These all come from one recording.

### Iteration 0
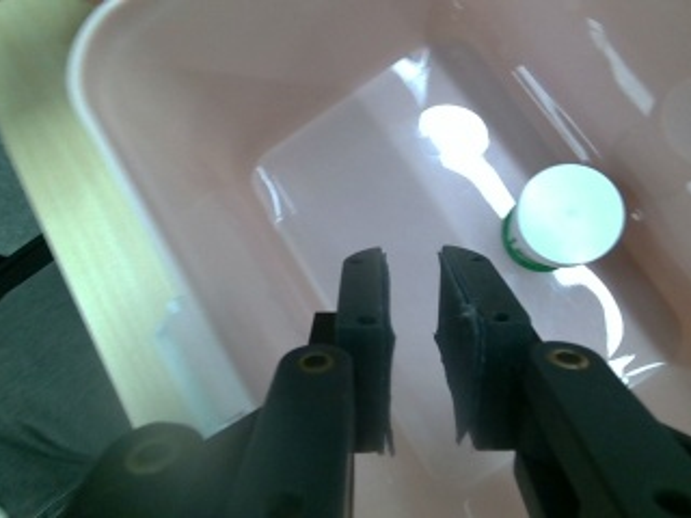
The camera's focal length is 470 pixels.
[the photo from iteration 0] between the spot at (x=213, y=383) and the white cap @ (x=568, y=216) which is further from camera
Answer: the spot at (x=213, y=383)
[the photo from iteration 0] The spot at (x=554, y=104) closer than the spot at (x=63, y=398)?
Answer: yes

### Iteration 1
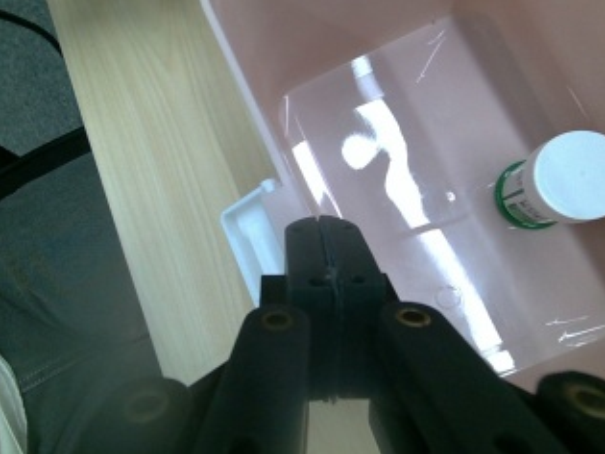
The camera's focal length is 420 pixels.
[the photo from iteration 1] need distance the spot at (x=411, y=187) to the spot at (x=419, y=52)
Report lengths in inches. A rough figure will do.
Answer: approx. 3 inches
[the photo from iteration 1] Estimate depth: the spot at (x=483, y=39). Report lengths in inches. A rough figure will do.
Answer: approx. 10 inches
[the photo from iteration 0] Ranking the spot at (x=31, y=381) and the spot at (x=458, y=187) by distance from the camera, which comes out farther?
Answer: the spot at (x=31, y=381)
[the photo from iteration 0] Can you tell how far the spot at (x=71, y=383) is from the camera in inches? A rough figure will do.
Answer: approx. 14 inches
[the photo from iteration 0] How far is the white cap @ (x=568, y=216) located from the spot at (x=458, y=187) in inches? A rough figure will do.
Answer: approx. 3 inches
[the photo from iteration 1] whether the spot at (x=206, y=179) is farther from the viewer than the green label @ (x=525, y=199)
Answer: yes
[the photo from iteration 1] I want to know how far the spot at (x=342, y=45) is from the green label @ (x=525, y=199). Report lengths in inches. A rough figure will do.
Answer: approx. 5 inches
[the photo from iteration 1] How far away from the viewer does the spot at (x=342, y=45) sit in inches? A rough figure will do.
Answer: approx. 10 inches
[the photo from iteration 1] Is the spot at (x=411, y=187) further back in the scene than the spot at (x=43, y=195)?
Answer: no
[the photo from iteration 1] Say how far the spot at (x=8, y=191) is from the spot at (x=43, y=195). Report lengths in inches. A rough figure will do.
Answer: approx. 6 inches
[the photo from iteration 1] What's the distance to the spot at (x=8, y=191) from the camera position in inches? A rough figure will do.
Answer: approx. 18 inches
